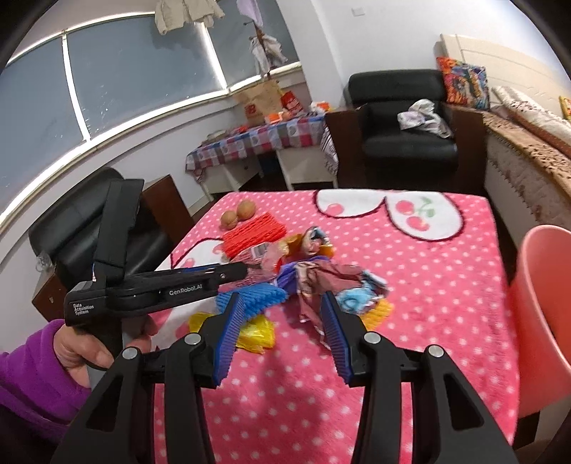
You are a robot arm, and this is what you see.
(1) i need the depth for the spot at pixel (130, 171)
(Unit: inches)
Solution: 51.9 inches
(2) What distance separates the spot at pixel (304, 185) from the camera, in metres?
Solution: 1.556 metres
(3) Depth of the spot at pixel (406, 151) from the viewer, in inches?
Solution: 37.2 inches
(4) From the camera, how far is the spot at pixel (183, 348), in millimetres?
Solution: 69 millimetres
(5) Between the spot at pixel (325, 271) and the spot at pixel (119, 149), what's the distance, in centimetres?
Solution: 176.7 centimetres
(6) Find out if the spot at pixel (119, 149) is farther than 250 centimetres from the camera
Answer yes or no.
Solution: no
